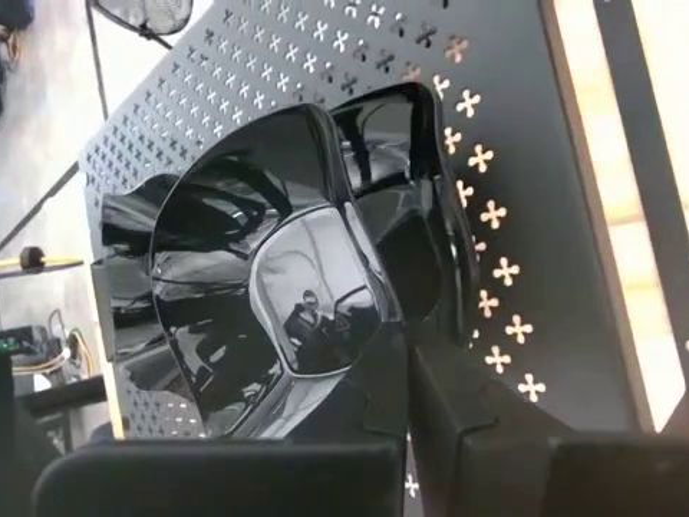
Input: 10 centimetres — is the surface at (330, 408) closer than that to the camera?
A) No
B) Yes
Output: B)
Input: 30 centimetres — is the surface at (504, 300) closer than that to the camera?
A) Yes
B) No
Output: A)
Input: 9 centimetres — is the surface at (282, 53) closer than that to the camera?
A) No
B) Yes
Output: A)
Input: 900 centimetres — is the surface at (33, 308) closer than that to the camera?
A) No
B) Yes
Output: B)
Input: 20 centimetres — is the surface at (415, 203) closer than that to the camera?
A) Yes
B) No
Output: A)
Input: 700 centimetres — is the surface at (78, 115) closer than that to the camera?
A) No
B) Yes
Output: B)
